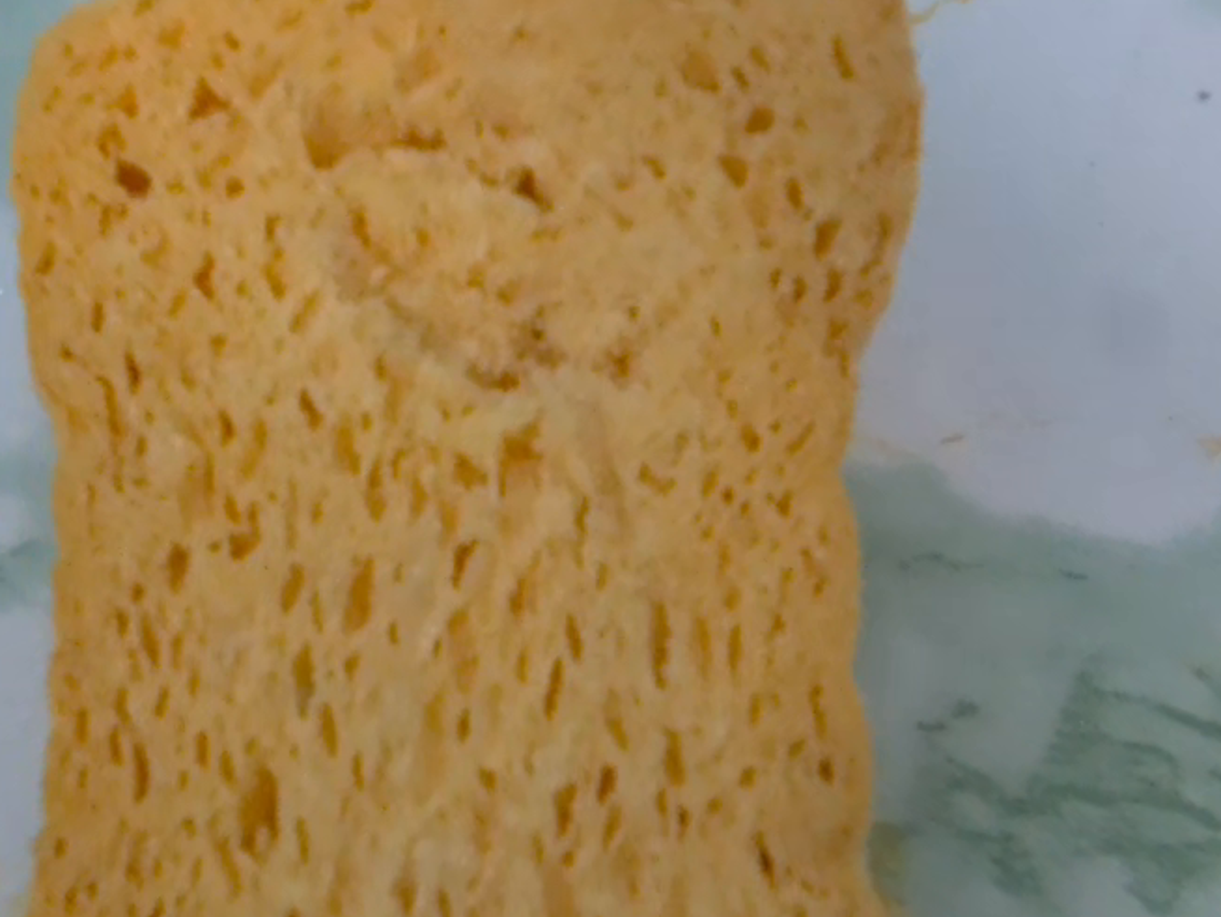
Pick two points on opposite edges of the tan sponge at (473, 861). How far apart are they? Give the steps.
Physical size: about 5.2 cm
Edge pixels: (35, 869), (866, 854)
Apparent size = sqrt((866 - 35)^2 + (869 - 854)^2) = 831 px
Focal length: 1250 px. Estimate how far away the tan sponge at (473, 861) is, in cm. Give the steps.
Distance = focal length * physical size / apparent size = 1250 * 5.2 / 831 = 7.8 cm
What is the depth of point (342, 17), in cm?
8.8
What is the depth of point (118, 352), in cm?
8.4
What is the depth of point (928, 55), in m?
0.12
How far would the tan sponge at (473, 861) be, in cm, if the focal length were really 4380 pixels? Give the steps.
Distance = focal length * physical size / apparent size = 4380 * 5.2 / 831 = 27.4 cm
